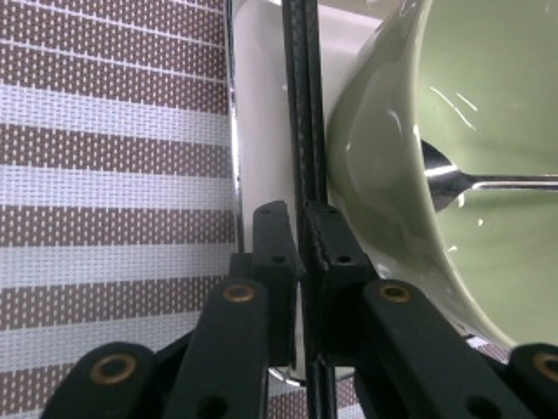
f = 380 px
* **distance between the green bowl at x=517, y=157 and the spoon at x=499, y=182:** 3 centimetres
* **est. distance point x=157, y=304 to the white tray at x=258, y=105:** 8 centimetres
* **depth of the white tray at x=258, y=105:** 14 centimetres
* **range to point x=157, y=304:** 12 centimetres
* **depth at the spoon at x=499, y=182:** 15 centimetres
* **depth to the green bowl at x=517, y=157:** 17 centimetres
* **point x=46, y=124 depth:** 11 centimetres
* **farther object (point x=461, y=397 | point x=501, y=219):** Point x=501, y=219
